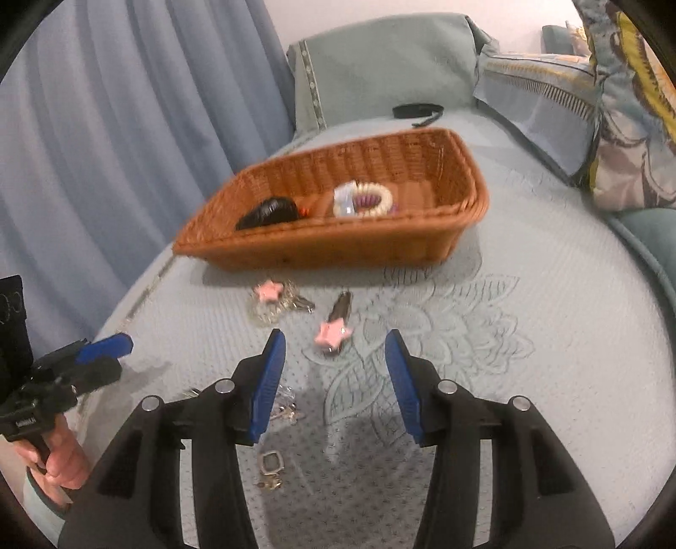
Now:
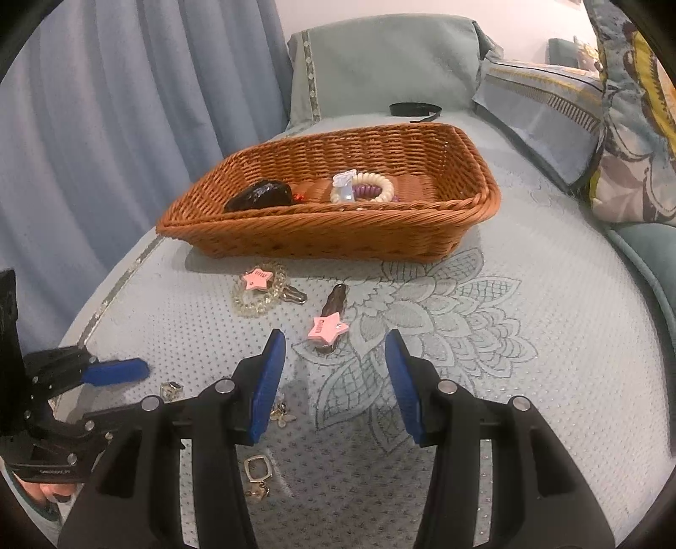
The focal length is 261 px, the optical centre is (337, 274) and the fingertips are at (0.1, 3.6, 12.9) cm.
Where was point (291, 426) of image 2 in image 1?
[301, 423]
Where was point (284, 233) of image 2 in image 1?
[290, 247]
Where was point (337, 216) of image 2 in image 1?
[336, 230]
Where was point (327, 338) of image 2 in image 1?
[332, 342]
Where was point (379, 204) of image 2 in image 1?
[375, 216]
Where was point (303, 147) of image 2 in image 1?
[306, 162]
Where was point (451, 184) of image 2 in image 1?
[448, 188]
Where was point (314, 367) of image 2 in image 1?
[321, 369]
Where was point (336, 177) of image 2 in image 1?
[337, 191]
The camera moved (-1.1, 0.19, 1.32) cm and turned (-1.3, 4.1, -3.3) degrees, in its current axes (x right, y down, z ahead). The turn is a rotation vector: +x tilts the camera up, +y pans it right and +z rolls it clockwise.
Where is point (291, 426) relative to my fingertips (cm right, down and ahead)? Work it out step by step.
Same point in image 1: (301, 423)
Lens distortion: large, but it has little effect on this depth
Corrected for the turn = (301, 423) rotated by (1.3, -4.1, 3.3) degrees = (274, 414)
Shift in x = 274 - 291 = -17 px
Pixels from centre = 274 - 337 = -63 px
Depth = (focal length × move right - pixels from centre × move ahead) / shift = (261 × (-1.1) - (-63) × 1.32) / (-17) = (-287.1 - (-83.16)) / (-17) = -203.94 / (-17) = 12.0 cm
Right of the camera ≈ -2.4 cm
Down from the camera ≈ 8.1 cm
Offset = (right, down, depth) - fingertips = (-2.4, 8.1, 12.0) - (0.1, 3.6, 12.9) = (-2.5, 4.5, -0.9) cm
Between the fingers? no
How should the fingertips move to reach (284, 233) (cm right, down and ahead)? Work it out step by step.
Same point in image 1: (290, 247)
Lens distortion: small
Corrected for the turn = (290, 247) rotated by (1.3, -4.1, 3.3) degrees = (272, 237)
Shift in x = 272 - 284 = -12 px
Pixels from centre = 272 - 337 = -65 px
Depth = (focal length × move right - pixels from centre × move ahead) / shift = (261 × (-1.1) - (-65) × 1.32) / (-12) = (-287.1 - (-85.8)) / (-12) = -201.3 / (-12) = 16.8 cm
Right of the camera = (x - centre x) × depth / focal length = (284 - 337) × 16.8 / 261 = -3.4 cm
Down from the camera = (y - centre y) × depth / focal length = (233 - 274) × 16.8 / 261 = -2.6 cm
Offset = (right, down, depth) - fingertips = (-3.4, -2.6, 16.8) - (0.1, 3.6, 12.9) = (-3.5, -6.2, 3.9) cm
Between the fingers? no
